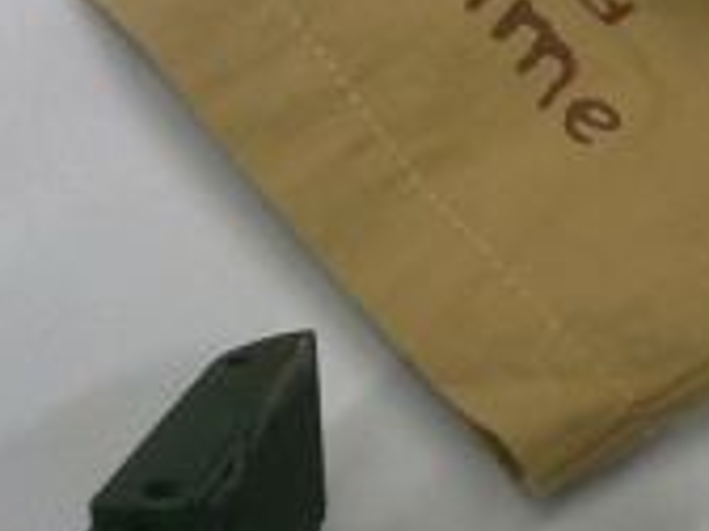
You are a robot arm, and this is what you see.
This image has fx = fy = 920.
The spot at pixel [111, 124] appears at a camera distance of 0.14 m.
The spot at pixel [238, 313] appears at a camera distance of 0.13 m.
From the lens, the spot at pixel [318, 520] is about 0.09 m away.
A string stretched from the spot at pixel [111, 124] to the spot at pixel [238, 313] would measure 0.04 m.
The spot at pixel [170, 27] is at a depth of 0.14 m.
